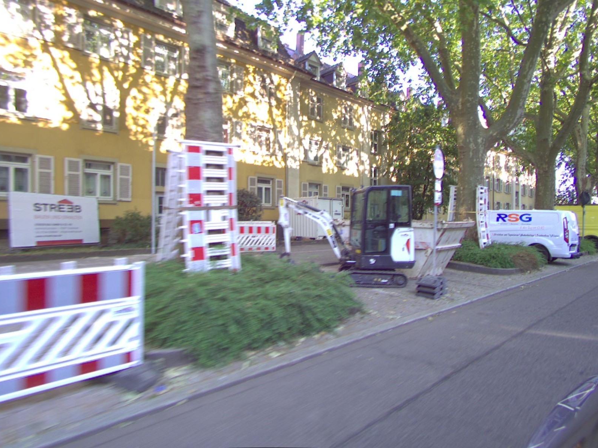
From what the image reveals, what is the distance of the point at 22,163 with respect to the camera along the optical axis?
43.4ft

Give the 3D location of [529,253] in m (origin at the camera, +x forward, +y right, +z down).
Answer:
(12.59, 7.42, 0.90)

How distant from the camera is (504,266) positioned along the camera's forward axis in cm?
1119

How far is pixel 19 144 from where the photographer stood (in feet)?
42.8

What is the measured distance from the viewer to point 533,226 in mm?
14476

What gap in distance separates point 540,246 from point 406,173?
15.0 m

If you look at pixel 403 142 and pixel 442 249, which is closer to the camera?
pixel 442 249

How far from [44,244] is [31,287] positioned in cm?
620

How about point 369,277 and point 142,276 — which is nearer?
point 142,276

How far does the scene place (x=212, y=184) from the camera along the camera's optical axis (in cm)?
1885

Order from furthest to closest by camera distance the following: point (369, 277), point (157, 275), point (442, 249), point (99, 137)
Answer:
point (99, 137) → point (442, 249) → point (369, 277) → point (157, 275)

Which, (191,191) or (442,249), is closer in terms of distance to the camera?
(191,191)

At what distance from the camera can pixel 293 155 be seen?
74.8ft

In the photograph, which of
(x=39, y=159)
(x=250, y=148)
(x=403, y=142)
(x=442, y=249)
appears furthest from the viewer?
(x=403, y=142)

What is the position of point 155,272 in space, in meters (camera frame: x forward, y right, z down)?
(5.19, -2.06, 0.67)

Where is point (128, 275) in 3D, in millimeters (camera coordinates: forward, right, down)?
(5749, -2720, 796)

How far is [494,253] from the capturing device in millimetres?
11797

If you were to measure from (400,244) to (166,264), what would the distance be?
5.42m

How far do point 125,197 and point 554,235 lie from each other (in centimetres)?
1686

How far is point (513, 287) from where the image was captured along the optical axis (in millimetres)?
9189

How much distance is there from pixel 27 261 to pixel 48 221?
2.24m

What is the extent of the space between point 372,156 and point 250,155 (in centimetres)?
1224

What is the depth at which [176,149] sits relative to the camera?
5.99 m
